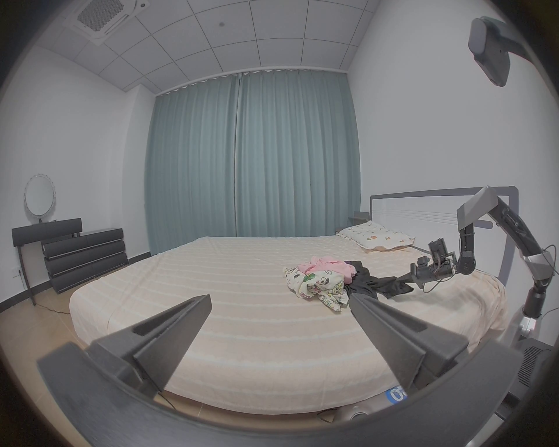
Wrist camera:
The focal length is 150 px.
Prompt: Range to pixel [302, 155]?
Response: It's about 186 centimetres away.

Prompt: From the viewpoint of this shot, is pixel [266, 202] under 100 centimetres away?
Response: no

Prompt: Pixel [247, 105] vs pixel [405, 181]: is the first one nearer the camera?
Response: no

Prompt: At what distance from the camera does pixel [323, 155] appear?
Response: Looks like 185 centimetres.

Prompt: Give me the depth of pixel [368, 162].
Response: About 162 centimetres.

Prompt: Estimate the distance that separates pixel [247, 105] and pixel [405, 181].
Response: That's roughly 215 centimetres.

